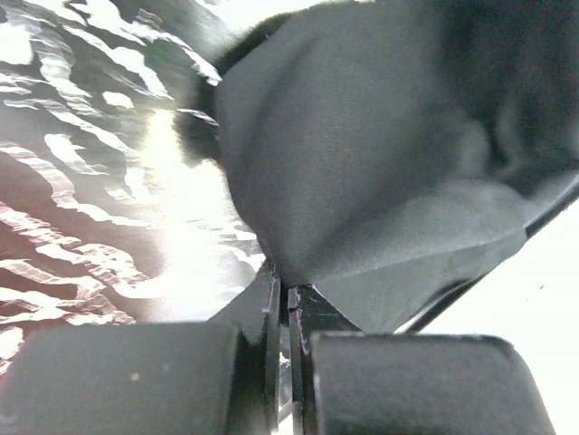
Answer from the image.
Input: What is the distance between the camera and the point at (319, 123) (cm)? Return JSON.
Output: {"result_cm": 16.0}
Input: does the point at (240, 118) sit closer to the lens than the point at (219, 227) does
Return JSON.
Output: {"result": true}
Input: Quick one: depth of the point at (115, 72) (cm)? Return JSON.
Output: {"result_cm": 17.4}
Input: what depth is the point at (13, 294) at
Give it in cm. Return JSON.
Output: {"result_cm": 22.0}
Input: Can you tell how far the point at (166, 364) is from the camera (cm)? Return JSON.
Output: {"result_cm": 3.7}
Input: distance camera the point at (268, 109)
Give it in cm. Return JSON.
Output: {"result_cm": 15.6}
